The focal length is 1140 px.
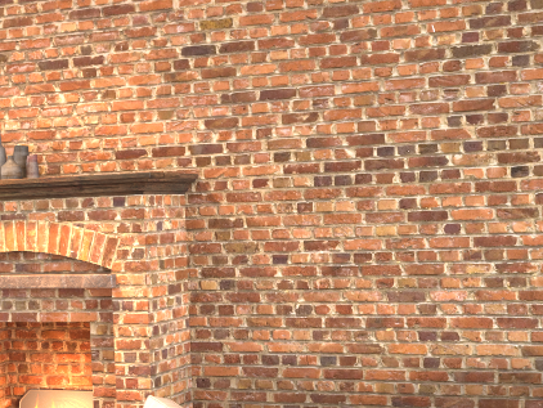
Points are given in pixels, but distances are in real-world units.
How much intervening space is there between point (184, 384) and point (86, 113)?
73.3 inches

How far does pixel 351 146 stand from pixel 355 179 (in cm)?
20

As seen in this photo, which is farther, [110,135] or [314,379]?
[110,135]

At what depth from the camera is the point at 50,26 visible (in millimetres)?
7512

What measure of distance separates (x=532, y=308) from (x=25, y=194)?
3.07 m

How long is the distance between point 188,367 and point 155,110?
1.64m

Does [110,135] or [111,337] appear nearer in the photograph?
[111,337]

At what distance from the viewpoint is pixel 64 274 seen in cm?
682

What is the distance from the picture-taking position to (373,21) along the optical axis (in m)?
6.70

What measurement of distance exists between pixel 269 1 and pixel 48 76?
1.61 metres

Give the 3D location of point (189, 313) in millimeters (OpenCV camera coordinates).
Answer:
(-515, 690, 7155)

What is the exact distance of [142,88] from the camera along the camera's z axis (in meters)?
7.27

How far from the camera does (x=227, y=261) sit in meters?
7.06

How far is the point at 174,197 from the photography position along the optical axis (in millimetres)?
7029

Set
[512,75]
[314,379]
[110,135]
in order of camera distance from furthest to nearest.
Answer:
1. [110,135]
2. [314,379]
3. [512,75]

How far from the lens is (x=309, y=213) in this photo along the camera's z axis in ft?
22.5

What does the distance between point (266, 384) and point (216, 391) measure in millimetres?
344

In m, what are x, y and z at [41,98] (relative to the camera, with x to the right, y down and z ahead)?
(-1.52, -0.69, 7.54)

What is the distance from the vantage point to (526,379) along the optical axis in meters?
6.38

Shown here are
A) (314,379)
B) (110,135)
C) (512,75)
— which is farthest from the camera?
(110,135)

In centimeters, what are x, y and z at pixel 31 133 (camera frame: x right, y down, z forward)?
(-159, -47, 757)

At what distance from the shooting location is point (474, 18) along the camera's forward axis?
255 inches
